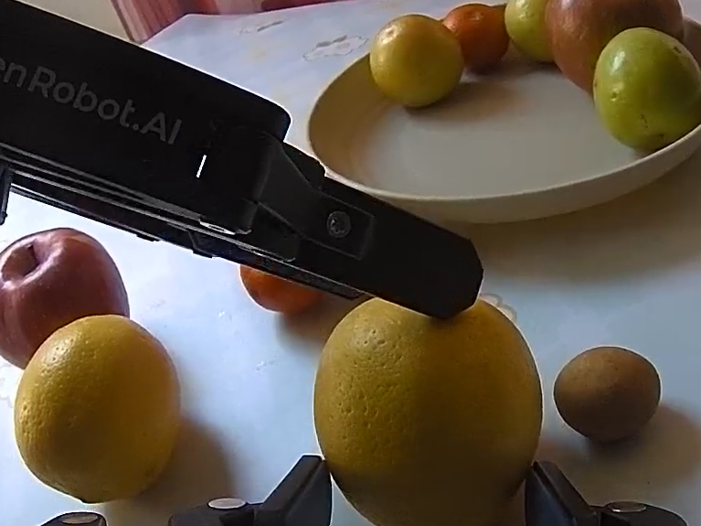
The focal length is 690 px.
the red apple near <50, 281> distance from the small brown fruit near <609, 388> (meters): 0.195
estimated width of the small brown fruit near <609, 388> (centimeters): 2.6
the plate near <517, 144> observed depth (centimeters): 29.4
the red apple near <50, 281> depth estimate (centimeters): 22.4
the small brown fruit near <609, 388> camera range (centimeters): 16.9
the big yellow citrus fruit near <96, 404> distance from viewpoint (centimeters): 18.4
